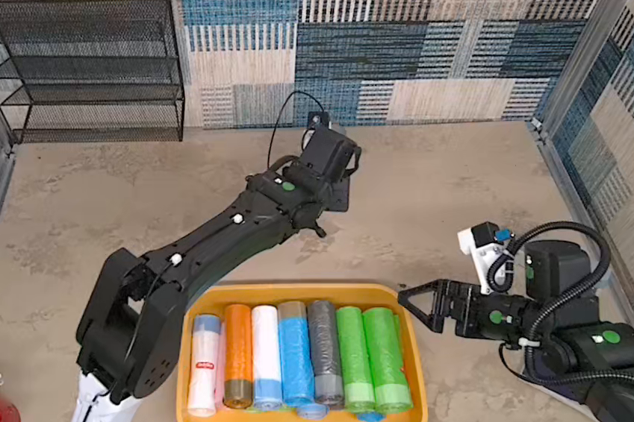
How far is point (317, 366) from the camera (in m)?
0.824
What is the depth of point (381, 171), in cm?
115.8
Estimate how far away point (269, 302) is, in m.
0.894
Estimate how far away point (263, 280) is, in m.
0.953
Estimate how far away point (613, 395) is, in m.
0.525
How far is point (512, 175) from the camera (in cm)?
115.8
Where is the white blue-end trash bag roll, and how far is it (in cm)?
(266, 329), 86.1 cm
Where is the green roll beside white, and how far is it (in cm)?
(358, 381), 81.1 cm
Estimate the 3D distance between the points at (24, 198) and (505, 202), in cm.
95.0
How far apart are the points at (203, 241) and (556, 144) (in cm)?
98.3
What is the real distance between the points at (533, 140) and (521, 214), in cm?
22.2
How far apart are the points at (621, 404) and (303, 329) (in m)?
0.431
